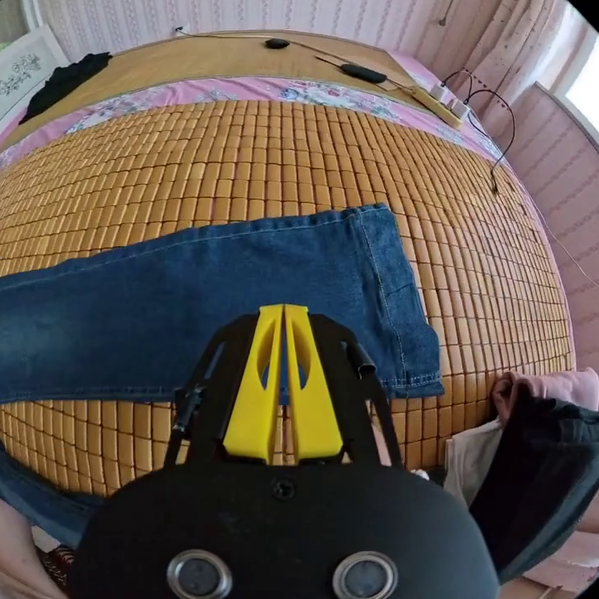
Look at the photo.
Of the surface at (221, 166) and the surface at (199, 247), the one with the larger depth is the surface at (221, 166).
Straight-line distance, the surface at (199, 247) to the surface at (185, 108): three hundred forty-eight millimetres.
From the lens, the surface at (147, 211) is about two hundred forty-seven millimetres away.
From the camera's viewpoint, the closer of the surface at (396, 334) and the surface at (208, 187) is the surface at (396, 334).
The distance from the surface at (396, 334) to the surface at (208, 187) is two hundred eighty-four millimetres.
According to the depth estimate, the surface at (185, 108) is three hundred thirty-three millimetres from the camera.
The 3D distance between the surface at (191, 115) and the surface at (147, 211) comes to two hundred forty-one millimetres.
